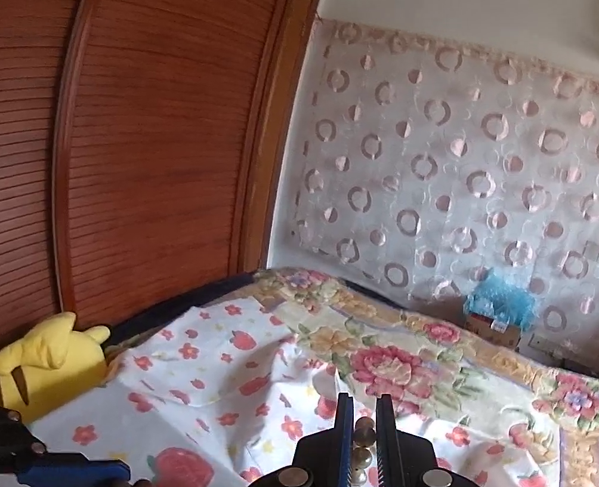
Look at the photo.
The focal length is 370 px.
Q1. I'd like the distance from the camera to the point at (207, 113).
A1. 1.10 m

Q2. What's the range from the camera to the point at (203, 170)?
A2. 1.17 m

Q3. depth of the point at (564, 186)
A3. 1.49 m

Q4. Depth to the point at (556, 416), please.
A4. 0.83 m

Q5. From the camera's point of view, which is nearer: the point at (306, 14) or the point at (278, 259)?
A5. the point at (306, 14)

Q6. Estimate the camera's range to the point at (446, 171).
A6. 1.83 m

